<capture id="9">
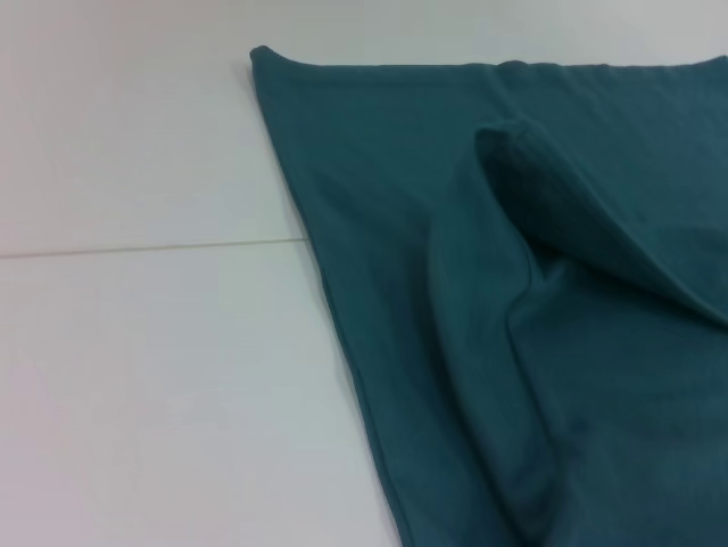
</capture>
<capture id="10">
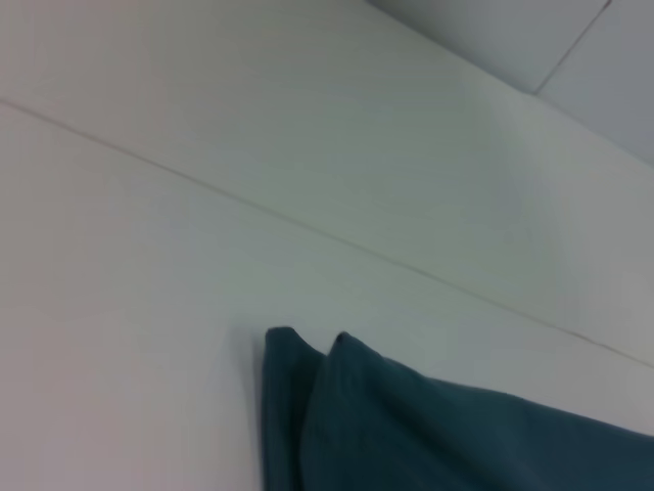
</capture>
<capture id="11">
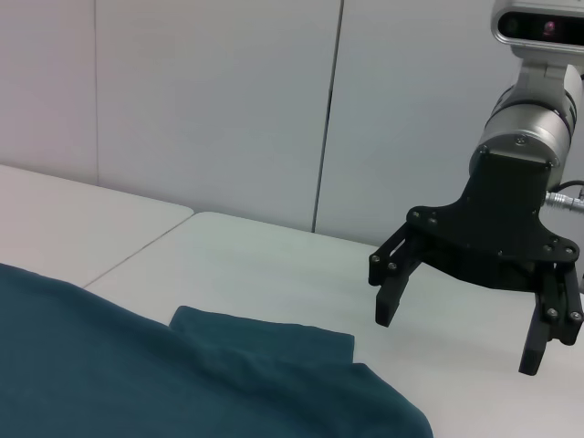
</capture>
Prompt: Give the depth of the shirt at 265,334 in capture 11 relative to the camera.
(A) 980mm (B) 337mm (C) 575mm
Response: (C)

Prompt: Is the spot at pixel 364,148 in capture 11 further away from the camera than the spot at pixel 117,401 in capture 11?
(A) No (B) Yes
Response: (B)

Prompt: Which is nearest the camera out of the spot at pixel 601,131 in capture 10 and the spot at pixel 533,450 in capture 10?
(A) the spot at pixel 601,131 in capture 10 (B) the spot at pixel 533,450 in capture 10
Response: (B)

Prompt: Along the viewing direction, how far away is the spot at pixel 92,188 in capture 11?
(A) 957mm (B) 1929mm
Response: (A)

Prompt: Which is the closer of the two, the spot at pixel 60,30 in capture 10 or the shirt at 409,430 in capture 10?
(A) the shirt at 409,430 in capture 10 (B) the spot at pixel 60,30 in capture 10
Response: (A)

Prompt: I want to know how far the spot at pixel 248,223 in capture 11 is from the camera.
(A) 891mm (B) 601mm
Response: (A)

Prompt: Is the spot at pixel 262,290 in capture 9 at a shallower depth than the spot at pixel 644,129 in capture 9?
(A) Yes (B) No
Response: (A)

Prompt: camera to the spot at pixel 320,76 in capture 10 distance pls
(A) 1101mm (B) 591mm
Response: (B)

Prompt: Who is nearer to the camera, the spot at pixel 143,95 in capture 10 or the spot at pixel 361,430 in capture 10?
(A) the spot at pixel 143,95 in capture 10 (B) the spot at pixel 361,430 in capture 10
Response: (B)

